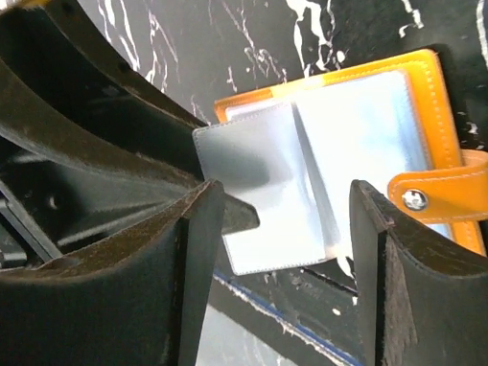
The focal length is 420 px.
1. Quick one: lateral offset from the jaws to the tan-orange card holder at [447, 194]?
2.3 inches to the right
